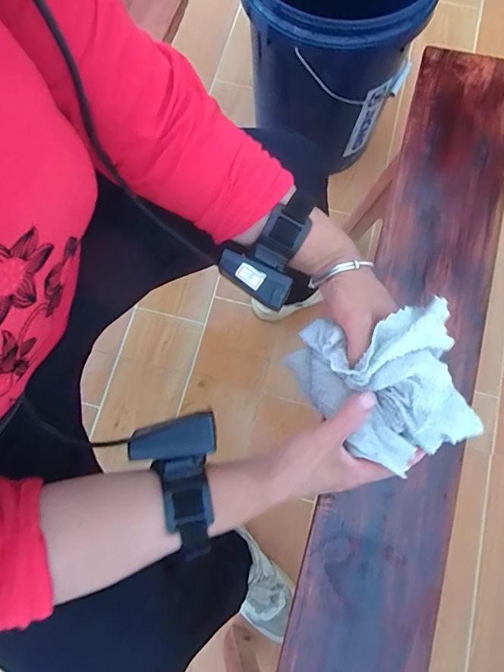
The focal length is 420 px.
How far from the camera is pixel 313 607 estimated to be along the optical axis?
0.43 m

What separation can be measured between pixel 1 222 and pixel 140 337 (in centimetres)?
64.2

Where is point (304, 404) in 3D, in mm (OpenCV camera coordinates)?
(99, 129, 791)

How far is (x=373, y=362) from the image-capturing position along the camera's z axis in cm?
33.4

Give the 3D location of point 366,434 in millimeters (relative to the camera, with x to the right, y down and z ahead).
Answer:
(94, 81, 348)

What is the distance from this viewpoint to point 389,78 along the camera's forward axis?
72.5 cm

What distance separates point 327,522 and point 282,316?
1.510 feet

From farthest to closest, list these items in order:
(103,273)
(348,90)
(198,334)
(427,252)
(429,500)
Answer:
(198,334) > (348,90) > (427,252) > (429,500) > (103,273)

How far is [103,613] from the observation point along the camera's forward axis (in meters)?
0.39

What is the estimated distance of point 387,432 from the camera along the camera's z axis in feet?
1.13

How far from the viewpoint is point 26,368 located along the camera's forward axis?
0.24 meters

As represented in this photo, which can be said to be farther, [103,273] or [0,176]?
[103,273]

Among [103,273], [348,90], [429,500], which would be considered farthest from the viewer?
[348,90]

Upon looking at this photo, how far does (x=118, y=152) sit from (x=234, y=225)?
4.17 inches

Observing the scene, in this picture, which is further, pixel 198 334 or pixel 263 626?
pixel 198 334

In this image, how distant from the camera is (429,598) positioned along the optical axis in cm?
43.0

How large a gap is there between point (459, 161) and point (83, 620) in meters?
0.68

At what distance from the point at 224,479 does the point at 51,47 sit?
302 millimetres

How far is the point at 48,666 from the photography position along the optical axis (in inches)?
13.62

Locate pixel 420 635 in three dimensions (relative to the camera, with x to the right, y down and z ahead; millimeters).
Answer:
(167, 297, 419)

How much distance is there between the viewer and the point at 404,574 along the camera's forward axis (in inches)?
17.14

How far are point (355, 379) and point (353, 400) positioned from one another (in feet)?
0.06

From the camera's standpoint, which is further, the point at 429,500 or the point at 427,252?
the point at 427,252
